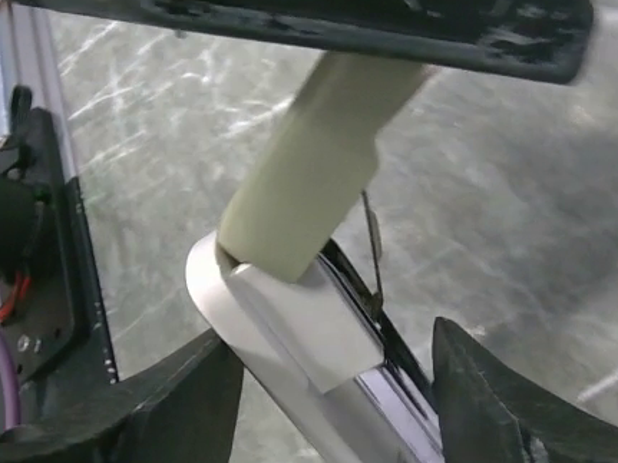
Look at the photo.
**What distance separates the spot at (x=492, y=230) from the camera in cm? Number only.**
19.3

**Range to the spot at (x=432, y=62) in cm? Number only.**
9.1

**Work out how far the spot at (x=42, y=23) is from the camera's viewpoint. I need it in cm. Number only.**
49.4

